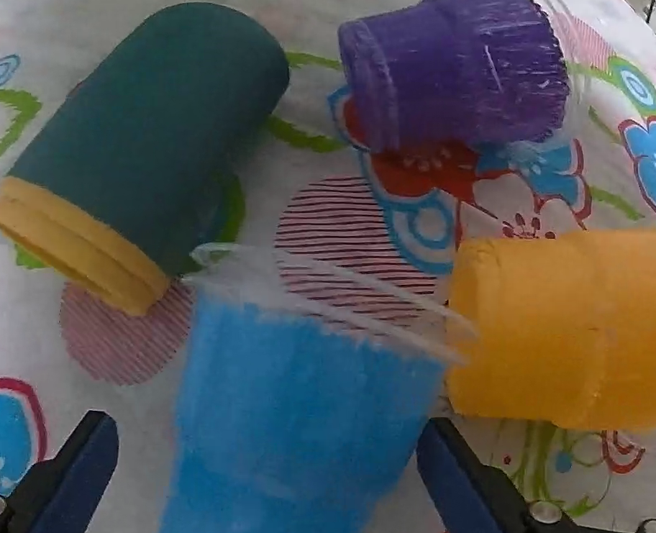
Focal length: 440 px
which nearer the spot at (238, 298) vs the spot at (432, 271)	spot at (238, 298)
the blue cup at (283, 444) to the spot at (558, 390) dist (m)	0.076
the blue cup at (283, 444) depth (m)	0.082
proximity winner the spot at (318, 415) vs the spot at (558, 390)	spot at (318, 415)
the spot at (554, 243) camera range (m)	0.118
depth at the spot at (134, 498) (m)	0.127
